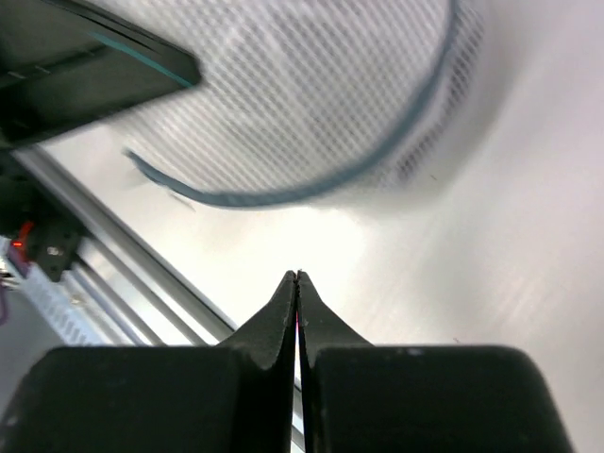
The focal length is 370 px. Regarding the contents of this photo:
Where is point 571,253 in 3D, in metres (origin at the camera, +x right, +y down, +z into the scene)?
(0.142, 0.014, 0.191)

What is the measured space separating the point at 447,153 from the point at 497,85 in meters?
0.04

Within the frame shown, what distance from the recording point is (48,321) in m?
0.39

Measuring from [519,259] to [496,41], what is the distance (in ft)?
0.40

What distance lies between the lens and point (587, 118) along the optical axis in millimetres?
187

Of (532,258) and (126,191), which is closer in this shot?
(532,258)

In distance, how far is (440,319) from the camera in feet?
0.72

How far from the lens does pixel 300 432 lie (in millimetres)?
65

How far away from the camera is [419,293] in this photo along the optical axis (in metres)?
0.23

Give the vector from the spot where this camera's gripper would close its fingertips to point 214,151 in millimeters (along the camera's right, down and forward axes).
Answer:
(-36, -55, 15)

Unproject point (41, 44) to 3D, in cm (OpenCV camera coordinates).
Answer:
(-9.6, -6.8, 13.5)

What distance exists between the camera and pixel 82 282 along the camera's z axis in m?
0.36

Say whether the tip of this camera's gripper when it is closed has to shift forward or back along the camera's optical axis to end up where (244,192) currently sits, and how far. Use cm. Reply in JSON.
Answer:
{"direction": "forward", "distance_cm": 2.6}

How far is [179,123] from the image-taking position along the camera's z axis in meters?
0.16

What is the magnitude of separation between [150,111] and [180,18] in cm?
3.9

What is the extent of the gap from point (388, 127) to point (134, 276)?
271 mm

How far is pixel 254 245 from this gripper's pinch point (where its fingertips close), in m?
0.13

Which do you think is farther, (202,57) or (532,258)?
(532,258)

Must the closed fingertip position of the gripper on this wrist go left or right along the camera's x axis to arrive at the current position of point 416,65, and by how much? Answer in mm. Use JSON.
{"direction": "right", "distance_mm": 50}

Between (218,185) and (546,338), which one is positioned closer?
(218,185)

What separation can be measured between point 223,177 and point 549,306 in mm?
183

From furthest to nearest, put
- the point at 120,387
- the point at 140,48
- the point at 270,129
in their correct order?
1. the point at 270,129
2. the point at 140,48
3. the point at 120,387

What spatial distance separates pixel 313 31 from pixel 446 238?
0.14 meters

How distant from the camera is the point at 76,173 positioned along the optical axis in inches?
14.49

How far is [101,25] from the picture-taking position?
133 millimetres

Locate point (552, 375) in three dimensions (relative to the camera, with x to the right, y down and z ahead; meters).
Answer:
(0.135, 0.079, 0.196)

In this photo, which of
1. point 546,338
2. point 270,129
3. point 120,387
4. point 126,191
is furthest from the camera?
point 126,191
